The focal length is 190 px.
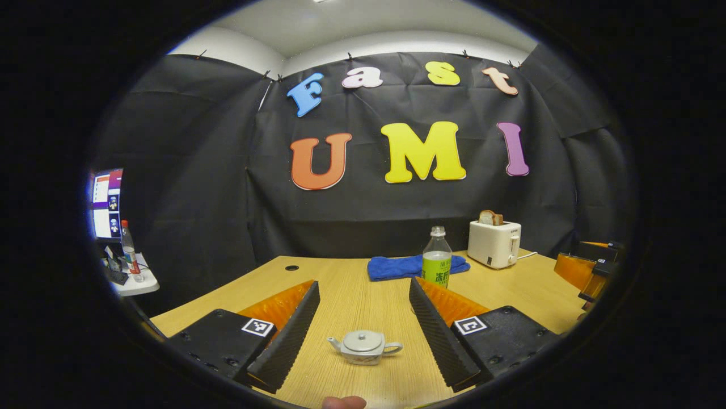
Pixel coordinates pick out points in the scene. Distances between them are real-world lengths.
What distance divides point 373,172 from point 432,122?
1.239 ft

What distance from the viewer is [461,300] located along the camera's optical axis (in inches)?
3.62

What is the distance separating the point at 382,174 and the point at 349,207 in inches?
8.03

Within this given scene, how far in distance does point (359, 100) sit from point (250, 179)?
0.738 metres

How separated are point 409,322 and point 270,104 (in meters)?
1.380

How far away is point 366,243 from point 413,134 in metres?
0.564

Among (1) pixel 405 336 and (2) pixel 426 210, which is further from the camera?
(2) pixel 426 210

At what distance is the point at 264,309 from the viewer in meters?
0.083

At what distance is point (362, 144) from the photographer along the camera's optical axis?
0.756 meters

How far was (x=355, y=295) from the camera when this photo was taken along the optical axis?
15.98 inches

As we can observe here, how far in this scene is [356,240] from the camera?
723 millimetres

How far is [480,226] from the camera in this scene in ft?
1.754

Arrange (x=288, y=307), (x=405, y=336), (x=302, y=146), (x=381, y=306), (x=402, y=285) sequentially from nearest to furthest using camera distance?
1. (x=288, y=307)
2. (x=405, y=336)
3. (x=381, y=306)
4. (x=402, y=285)
5. (x=302, y=146)

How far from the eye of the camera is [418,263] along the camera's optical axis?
21.86 inches

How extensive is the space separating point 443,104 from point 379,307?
3.099 ft

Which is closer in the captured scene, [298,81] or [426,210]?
[426,210]

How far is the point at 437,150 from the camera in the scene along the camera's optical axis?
2.232ft

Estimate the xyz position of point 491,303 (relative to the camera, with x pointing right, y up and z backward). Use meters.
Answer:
(0.287, -0.245, -0.272)

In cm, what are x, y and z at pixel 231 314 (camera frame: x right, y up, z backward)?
(-7.2, -6.7, -6.2)

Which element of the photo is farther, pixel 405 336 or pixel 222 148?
pixel 222 148

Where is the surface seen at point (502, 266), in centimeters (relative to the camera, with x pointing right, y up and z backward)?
(44.6, -21.4, -42.2)

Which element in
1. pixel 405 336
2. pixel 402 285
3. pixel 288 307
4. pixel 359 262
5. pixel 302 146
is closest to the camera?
pixel 288 307

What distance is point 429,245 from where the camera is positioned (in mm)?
325
